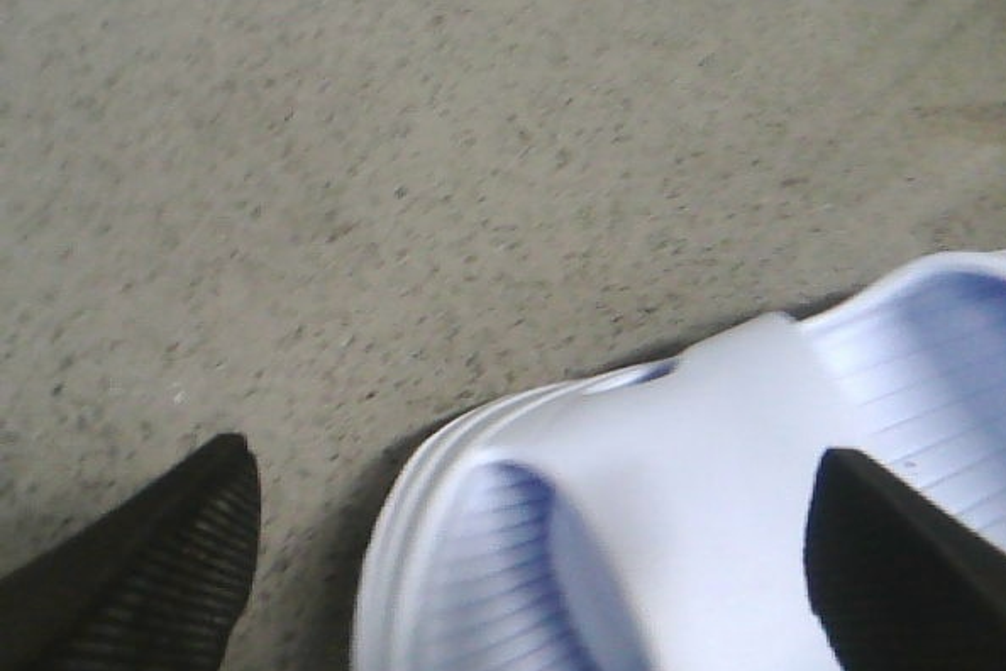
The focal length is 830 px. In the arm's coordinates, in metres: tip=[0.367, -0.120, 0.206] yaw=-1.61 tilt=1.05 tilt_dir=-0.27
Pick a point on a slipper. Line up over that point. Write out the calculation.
Slipper: pixel (593, 541)
Where the gripper would land: (438, 583)
Gap right in the picture ≈ 0.028 m
Gap up in the picture ≈ 0.010 m
Picture right, in the arm's axes = (cos(yaw), sin(yaw)) = (cos(-1.61), sin(-1.61)) = (-0.039, -0.999)
Picture up, in the arm's axes = (-sin(yaw), cos(yaw)) = (0.999, -0.039)
Move = gap right × picture right + gap up × picture up = 0.028 × (-0.039, -0.999) + 0.010 × (0.999, -0.039) = (0.009, -0.028) m
Target = tip + move = (0.367, -0.120) + (0.009, -0.028) = (0.376, -0.148) m
Distance to move = √(0.009² + (-0.028)²) = 0.029 m
Lined up before moving (within 0.02 m)? 0.029 ≥ 0.02, so no
